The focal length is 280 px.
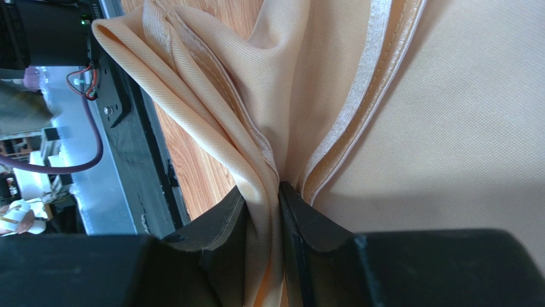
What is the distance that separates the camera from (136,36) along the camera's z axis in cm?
11.0

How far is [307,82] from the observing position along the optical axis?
0.125m

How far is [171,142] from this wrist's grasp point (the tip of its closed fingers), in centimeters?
12.8

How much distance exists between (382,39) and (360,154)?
0.146ft

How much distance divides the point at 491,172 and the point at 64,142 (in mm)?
755

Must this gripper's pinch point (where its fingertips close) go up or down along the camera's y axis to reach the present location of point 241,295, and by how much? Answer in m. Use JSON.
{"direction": "down", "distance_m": 0.034}

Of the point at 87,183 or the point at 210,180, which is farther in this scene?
the point at 87,183

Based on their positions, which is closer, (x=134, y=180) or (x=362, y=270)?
(x=362, y=270)

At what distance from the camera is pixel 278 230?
0.403ft

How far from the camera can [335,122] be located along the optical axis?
11.5 centimetres

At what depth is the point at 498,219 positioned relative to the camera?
0.286ft

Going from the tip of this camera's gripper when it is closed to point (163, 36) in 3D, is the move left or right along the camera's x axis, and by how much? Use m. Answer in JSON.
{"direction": "left", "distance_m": 0.042}

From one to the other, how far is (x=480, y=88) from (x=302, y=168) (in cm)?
7.5

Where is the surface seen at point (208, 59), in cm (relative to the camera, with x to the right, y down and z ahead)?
(-2.6, -3.9, 11.6)

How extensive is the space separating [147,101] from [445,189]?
264 mm

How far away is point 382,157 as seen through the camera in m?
0.109

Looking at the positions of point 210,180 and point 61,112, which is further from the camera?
point 61,112

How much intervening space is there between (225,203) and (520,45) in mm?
104

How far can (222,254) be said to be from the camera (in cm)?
6.4

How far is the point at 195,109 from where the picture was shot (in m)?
0.112

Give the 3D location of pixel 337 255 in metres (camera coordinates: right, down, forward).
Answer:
(0.011, 0.016, 0.042)

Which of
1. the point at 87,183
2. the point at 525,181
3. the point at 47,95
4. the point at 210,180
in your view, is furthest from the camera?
the point at 47,95

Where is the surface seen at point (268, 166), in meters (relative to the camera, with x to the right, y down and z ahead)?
(0.000, 0.006, 0.122)

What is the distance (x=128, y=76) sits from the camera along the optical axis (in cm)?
27.9

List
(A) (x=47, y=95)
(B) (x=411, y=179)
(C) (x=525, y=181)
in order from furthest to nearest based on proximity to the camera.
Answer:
(A) (x=47, y=95) > (B) (x=411, y=179) > (C) (x=525, y=181)

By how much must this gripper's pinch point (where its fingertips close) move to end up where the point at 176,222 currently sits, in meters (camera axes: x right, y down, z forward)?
(-0.095, 0.055, 0.132)

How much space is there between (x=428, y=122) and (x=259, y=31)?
87 millimetres
